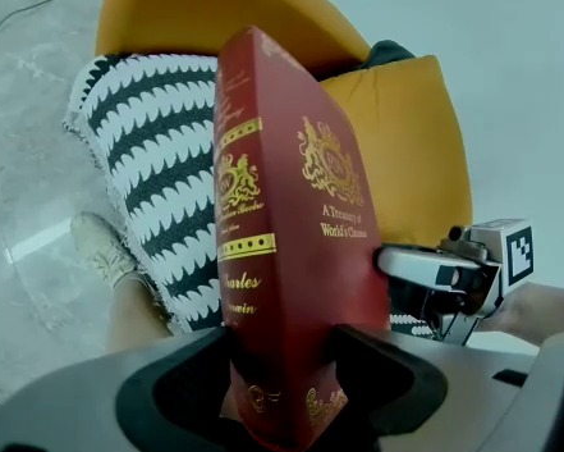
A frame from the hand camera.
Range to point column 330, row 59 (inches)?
13.8 in
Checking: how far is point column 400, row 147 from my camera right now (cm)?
34.0 cm
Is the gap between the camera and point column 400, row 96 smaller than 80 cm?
Yes
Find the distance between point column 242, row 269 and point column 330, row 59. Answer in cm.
48.7 cm
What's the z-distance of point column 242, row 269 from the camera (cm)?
9.5 cm
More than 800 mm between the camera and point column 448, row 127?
No
